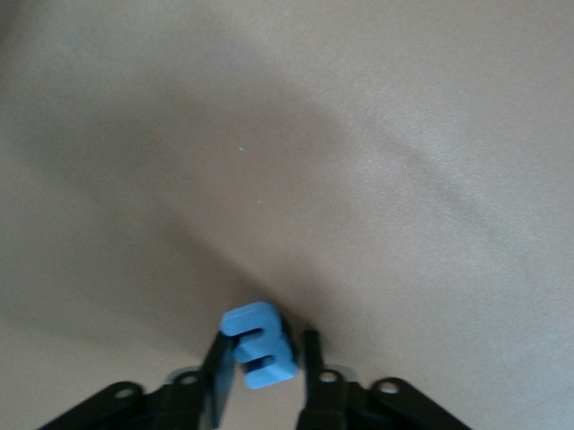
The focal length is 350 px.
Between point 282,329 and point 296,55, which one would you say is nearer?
point 296,55

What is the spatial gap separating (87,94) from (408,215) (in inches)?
5.29

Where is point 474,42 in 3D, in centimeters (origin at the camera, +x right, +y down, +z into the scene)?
(6.8, -6.5, 12.6)

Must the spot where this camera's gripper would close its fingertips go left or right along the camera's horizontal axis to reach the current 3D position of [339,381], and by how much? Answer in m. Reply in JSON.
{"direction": "right", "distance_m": 0.027}

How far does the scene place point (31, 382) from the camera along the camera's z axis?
16.0 cm

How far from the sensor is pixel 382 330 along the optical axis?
153mm

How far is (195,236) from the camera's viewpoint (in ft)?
0.473

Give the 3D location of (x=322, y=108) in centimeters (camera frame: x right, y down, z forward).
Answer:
(1.2, -4.2, 13.2)

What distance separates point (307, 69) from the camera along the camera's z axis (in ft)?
0.424

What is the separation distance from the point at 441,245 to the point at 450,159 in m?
0.036

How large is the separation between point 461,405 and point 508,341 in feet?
0.123

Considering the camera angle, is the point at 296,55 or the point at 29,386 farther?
the point at 29,386

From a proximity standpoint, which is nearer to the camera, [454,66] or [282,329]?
[454,66]

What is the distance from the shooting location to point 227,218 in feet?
0.467

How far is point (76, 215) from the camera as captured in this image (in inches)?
5.61

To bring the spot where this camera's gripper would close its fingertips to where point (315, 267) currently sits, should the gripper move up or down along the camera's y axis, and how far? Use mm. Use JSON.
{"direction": "up", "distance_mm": 42}

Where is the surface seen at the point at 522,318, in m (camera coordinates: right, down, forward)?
(0.102, 0.044, 0.151)

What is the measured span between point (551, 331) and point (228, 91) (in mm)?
171

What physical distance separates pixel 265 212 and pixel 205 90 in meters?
0.052

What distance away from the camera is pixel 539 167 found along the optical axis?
5.36 inches

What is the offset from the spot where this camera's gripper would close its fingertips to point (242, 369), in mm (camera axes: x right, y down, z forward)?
(-11, 6, -8)

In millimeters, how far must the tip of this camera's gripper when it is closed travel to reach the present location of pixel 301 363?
18

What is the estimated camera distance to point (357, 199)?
0.140m

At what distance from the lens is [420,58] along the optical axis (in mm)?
128

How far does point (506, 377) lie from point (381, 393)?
0.089m
